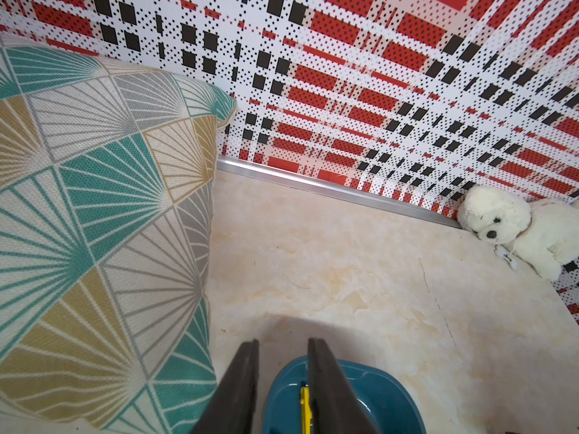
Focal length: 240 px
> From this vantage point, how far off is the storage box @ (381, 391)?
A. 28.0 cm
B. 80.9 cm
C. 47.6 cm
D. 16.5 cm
A
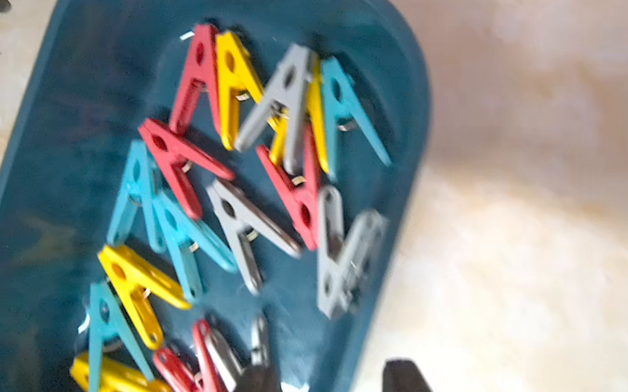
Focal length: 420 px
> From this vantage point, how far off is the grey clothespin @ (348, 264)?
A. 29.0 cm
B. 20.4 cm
B
